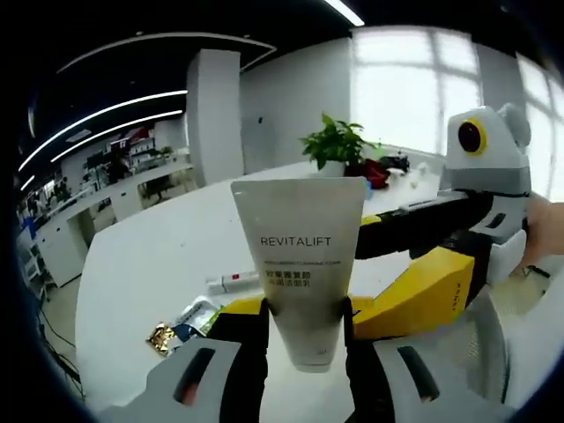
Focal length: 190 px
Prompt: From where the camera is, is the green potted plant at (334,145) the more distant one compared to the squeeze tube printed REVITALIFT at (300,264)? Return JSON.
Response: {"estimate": true}

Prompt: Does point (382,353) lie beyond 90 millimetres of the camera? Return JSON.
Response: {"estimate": false}

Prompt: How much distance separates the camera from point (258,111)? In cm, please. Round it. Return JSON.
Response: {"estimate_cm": 291}

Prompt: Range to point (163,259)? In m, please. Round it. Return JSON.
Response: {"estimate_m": 0.43}

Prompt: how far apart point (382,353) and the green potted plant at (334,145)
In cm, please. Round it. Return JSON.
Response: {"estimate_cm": 100}

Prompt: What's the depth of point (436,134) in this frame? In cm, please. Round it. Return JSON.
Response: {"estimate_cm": 150}

